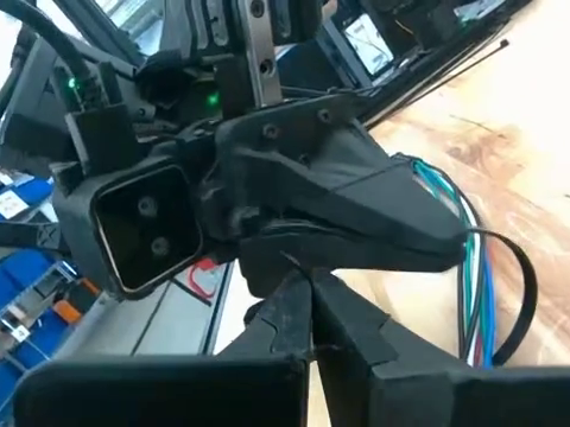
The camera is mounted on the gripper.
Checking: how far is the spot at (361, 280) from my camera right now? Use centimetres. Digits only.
24.2
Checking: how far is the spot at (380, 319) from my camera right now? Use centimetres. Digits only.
7.3
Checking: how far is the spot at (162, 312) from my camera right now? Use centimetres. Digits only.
289.4
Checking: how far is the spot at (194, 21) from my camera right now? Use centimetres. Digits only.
14.6
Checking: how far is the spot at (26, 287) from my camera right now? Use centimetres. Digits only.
312.7
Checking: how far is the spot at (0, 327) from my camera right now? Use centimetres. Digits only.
287.6
